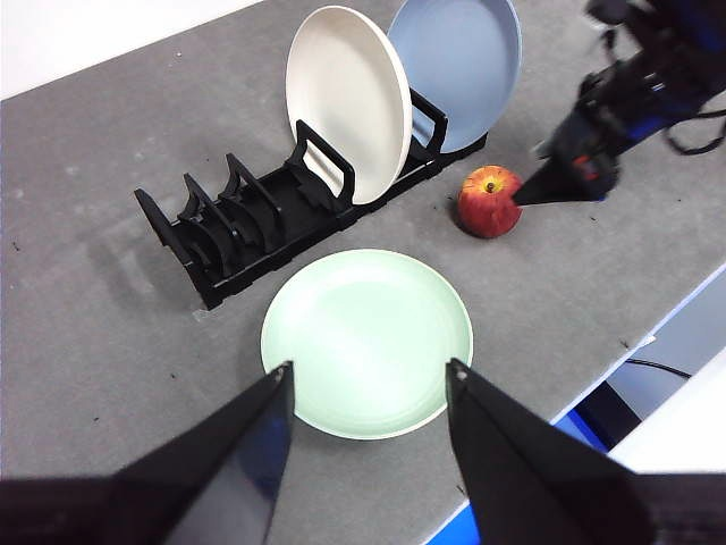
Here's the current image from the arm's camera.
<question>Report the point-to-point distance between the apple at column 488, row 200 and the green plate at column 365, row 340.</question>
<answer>Roughly 7.6 inches.</answer>
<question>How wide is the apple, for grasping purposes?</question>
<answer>Roughly 2.4 inches.</answer>
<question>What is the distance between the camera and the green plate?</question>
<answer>Roughly 20.1 inches.</answer>
